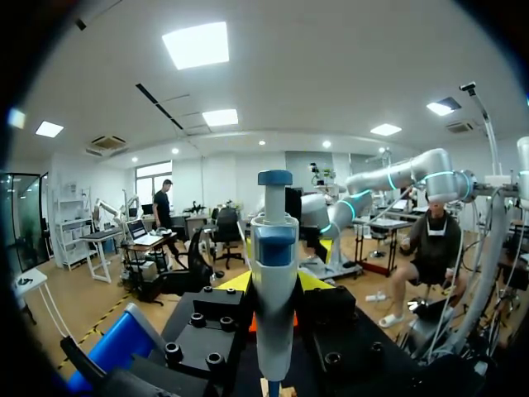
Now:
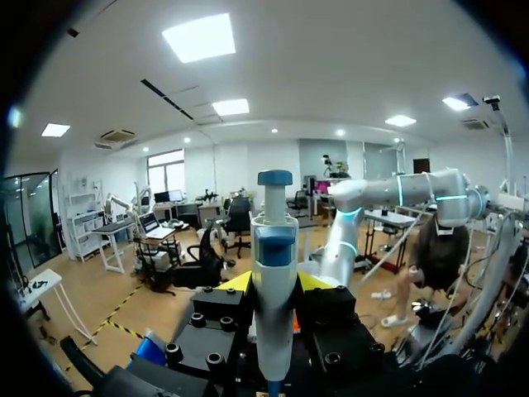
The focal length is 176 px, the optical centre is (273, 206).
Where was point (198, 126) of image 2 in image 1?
[188, 137]
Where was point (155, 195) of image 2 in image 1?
[143, 206]
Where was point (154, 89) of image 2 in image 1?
[148, 95]
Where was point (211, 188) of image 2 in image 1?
[198, 200]
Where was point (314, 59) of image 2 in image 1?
[303, 70]
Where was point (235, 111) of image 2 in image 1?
[225, 122]
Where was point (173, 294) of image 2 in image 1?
[161, 303]
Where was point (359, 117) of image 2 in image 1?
[345, 128]
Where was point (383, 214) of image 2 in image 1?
[372, 219]
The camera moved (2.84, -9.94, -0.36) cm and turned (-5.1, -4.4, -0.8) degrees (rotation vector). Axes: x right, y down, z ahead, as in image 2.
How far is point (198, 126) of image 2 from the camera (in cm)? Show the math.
Match in image 1: (188, 137)
Lens distortion: too large to triangulate
Depth ≈ 337.9 cm
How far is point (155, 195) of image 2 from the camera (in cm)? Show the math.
Match in image 1: (143, 206)
Lens distortion: too large to triangulate
Depth ≈ 498.9 cm
